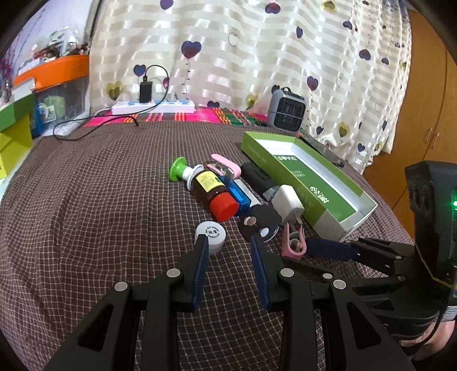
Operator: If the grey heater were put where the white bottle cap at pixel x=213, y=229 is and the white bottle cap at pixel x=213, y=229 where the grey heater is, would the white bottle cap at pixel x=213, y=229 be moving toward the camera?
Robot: No
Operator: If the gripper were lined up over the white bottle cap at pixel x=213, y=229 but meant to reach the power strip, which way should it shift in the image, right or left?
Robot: Left
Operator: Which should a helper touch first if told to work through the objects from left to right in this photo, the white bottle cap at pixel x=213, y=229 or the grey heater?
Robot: The white bottle cap
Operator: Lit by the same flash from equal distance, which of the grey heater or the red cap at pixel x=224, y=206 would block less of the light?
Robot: The red cap
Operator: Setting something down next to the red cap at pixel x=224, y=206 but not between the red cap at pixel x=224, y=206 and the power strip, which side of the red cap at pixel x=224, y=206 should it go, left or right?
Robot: Right
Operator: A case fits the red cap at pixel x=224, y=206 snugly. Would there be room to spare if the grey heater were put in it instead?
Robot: No
